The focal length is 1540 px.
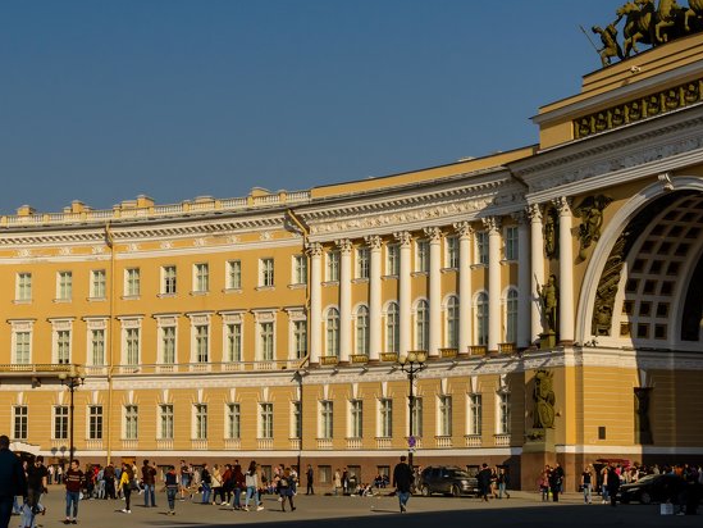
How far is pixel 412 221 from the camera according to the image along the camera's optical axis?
245ft

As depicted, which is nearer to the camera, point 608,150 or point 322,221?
point 608,150

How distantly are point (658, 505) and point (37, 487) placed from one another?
22094 mm

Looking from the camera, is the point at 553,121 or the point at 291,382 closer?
the point at 553,121

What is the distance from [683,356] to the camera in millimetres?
68032

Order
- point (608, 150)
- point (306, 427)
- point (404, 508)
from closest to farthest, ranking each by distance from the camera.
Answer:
point (404, 508), point (608, 150), point (306, 427)

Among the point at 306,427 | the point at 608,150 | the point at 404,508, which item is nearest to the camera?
the point at 404,508

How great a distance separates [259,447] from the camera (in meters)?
79.5

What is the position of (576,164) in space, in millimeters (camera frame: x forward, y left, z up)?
(65116, -9402, 4138)

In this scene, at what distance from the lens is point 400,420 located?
7402 cm

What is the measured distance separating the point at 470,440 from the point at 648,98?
1832 centimetres

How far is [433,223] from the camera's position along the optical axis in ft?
242

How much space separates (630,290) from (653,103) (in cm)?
858

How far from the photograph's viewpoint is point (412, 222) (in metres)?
74.7

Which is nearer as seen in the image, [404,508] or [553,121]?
[404,508]

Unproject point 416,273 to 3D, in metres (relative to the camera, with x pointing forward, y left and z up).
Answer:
(74.83, -3.14, -0.47)

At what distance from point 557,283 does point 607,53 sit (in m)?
9.85

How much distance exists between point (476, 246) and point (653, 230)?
34.8 ft

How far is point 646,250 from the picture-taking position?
6491cm

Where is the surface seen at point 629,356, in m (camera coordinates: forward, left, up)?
(66.05, -11.78, -3.95)

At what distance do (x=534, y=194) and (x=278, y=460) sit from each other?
20.7m

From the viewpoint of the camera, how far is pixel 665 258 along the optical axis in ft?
217

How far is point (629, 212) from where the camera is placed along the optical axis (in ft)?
205
